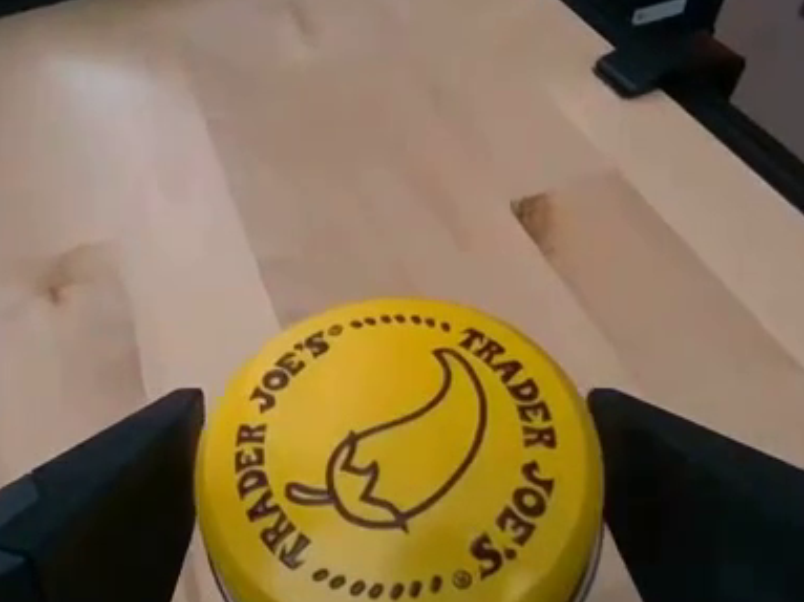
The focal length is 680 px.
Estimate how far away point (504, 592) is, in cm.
6.7
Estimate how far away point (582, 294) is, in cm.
21.9
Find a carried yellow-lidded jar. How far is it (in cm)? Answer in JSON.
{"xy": [397, 470], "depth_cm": 7.4}
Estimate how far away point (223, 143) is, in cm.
28.7
